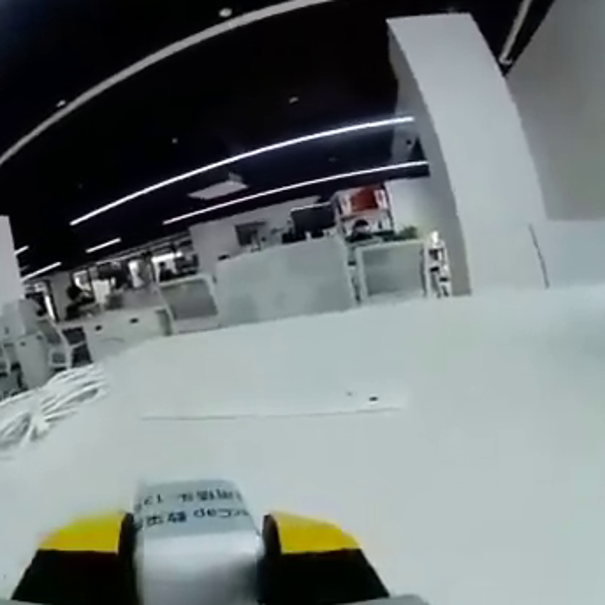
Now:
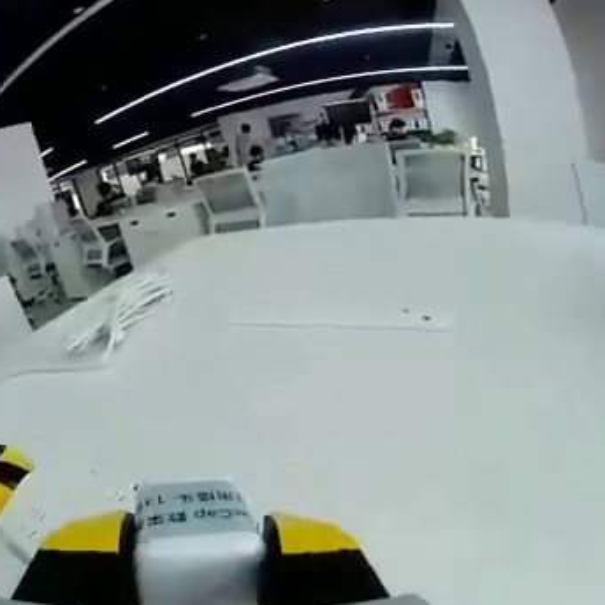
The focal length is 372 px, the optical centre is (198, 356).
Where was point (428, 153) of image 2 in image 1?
[387, 247]
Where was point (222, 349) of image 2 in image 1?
[143, 442]
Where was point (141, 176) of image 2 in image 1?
[111, 282]
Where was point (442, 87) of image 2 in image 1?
[404, 185]
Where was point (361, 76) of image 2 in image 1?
[327, 180]
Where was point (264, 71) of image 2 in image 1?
[234, 178]
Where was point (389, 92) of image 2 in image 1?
[353, 195]
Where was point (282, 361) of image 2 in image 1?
[205, 454]
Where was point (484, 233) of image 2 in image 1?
[442, 309]
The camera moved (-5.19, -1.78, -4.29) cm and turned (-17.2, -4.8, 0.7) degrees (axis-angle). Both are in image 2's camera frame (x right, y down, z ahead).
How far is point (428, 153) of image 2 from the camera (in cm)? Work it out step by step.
Match in image 1: (387, 247)
Lens distortion: too large to triangulate
Depth by eye ≈ 158.9 cm
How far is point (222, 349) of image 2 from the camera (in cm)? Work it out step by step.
Match in image 1: (143, 442)
Lens distortion: small
Without the rotation = (143, 442) rotated by (17.2, 4.8, -0.7) degrees = (176, 329)
Disparity in x = 176 - 222 = -46 px
Pixels from centre = 176 - 198 = -22 px
Depth = (focal length * move right - pixels from centre * move ahead) / disparity = (372 * (-5.19) - (-22) * (-4.29)) / (-46) = (-1930.68 - 94.38) / (-46) = -2025.06 / (-46) = 44.0 cm
